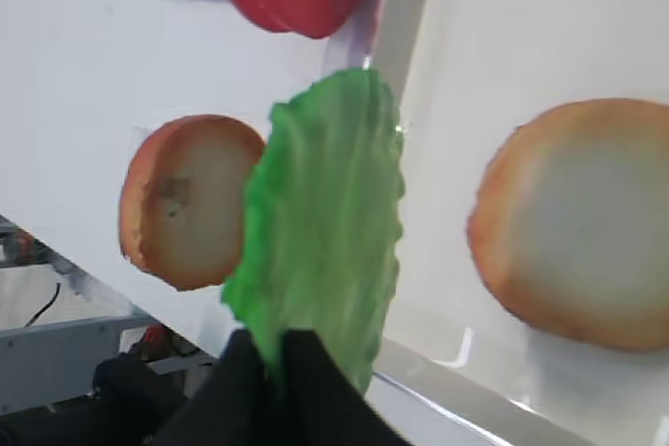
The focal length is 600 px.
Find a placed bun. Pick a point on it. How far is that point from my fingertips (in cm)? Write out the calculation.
Where the fingertips would meet: pixel (273, 369), depth: about 12.2 cm
Placed bun: pixel (567, 226), depth: about 23.6 cm
Ahead = object depth - fingertip depth = 23.6 - 12.2 = 11.4 cm
Right of the fingertips: about 11.3 cm
Down from the fingertips: about -3.2 cm
Straight-line distance = sqrt(ahead^2 + right^2 + down^2) = sqrt(11.4^2 + 11.3^2 + (-3.2)^2) = 16.4 cm
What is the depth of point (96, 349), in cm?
105.4
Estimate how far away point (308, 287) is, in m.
0.127
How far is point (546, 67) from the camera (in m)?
0.260
